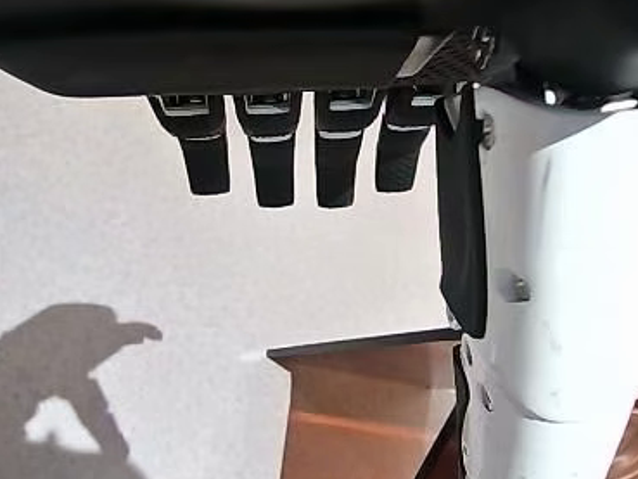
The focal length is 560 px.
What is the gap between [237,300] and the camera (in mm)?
663

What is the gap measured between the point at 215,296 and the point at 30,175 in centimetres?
24.2

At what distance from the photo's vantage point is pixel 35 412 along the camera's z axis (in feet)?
1.690

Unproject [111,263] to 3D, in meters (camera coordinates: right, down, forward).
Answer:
(-0.229, 0.027, 0.605)

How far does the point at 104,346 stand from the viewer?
0.568 meters

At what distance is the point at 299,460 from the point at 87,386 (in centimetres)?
24.4

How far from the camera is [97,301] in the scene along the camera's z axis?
0.582 m

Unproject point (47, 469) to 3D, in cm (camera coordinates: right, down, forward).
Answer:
(-24.9, 21.1, 50.3)

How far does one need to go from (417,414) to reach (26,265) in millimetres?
498

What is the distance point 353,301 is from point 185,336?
0.770 feet

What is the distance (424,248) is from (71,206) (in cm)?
49.7

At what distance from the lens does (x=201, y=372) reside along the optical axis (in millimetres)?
608

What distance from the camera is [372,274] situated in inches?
30.62

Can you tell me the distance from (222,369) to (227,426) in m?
0.061

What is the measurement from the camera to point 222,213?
697 millimetres

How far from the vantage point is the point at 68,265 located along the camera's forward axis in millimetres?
580

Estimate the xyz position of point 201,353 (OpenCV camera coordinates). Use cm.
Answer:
(-13.2, 12.8, 61.7)

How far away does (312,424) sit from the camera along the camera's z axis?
0.648 meters
